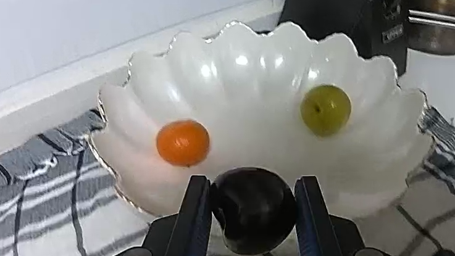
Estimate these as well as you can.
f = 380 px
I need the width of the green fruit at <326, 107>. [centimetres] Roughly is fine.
5 centimetres
